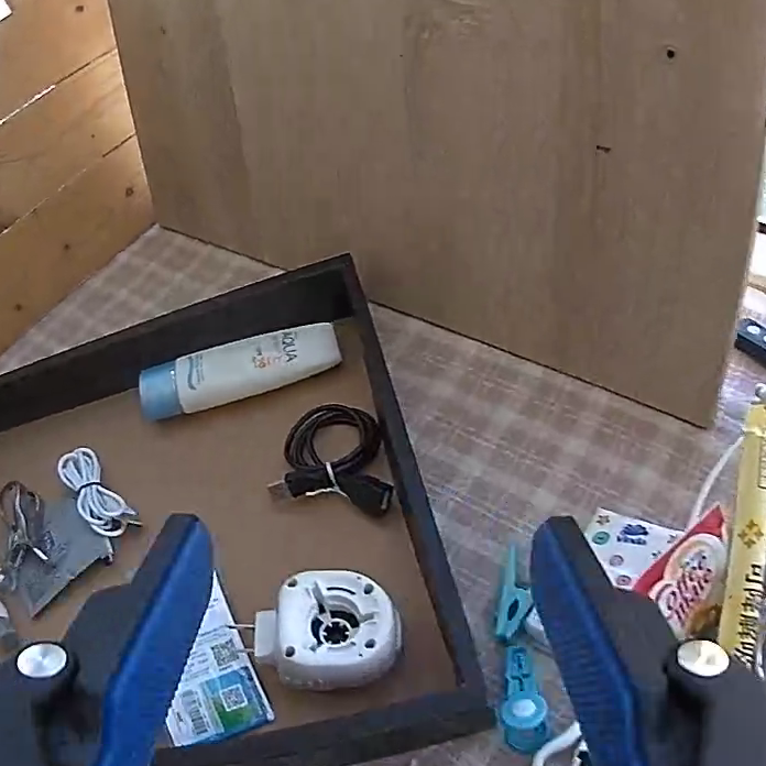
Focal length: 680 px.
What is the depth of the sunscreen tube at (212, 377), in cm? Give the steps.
Actual size ≈ 14.4 cm
Opposite edges: (139, 398), (338, 342)
Apparent size = √((338 - 139)² + (398 - 342)²) = 207 px
Distance from the camera = focal length · actual size / apparent size = 680 · 14.4 / 207 = 47.3 cm
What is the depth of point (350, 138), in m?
0.431
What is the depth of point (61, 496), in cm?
43.8
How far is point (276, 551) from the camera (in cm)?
37.3
